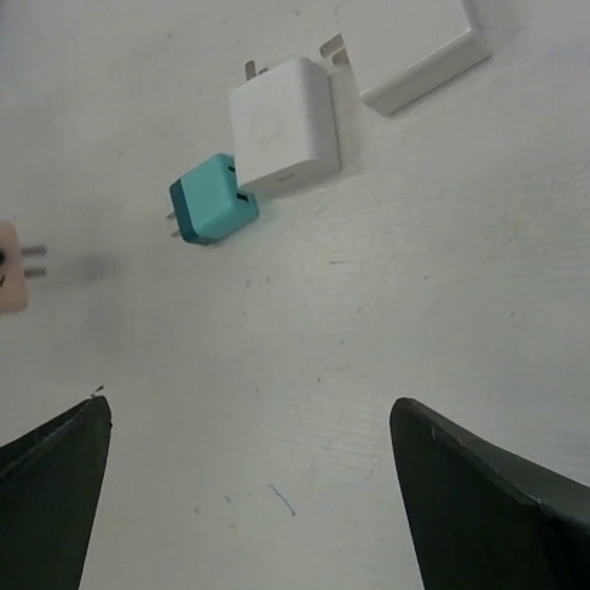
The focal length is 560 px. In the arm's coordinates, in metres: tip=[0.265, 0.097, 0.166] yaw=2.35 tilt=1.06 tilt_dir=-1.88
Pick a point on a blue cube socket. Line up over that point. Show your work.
Blue cube socket: pixel (213, 210)
Going straight down, the gripper lands at: (458, 379)
Error right in the image ~ -0.132 m
Error up in the image ~ 0.095 m
Image right, in the arm's axes = (cos(yaw), sin(yaw)) = (cos(2.35), sin(2.35)) = (-0.703, 0.711)
Image up, in the arm's axes = (-sin(yaw), cos(yaw)) = (-0.711, -0.703)
Move = error right * image right + error up * image up = -0.132 * (-0.703, 0.711) + 0.095 * (-0.711, -0.703) = (0.025, -0.161) m
Goal = tip + move = (0.265, 0.097) + (0.025, -0.161) = (0.290, -0.064) m
Length of the move = sqrt(0.025**2 + (-0.161)**2) = 0.163 m
Lined up already (within 0.02 m)? 0.163 >= 0.02, so no
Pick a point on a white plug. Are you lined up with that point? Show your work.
White plug: pixel (282, 121)
Going straight down, the gripper lands at: (458, 379)
Error right in the image ~ -0.078 m
Error up in the image ~ 0.132 m
Image right, in the arm's axes = (cos(yaw), sin(yaw)) = (cos(2.35), sin(2.35)) = (-0.703, 0.711)
Image up, in the arm's axes = (-sin(yaw), cos(yaw)) = (-0.711, -0.703)
Move = error right * image right + error up * image up = -0.078 * (-0.703, 0.711) + 0.132 * (-0.711, -0.703) = (-0.039, -0.148) m
Goal = tip + move = (0.265, 0.097) + (-0.039, -0.148) = (0.226, -0.051) m
Length of the move = sqrt((-0.039)**2 + (-0.148)**2) = 0.153 m
Lined up (within 0.02 m)? 0.153 >= 0.02, so no
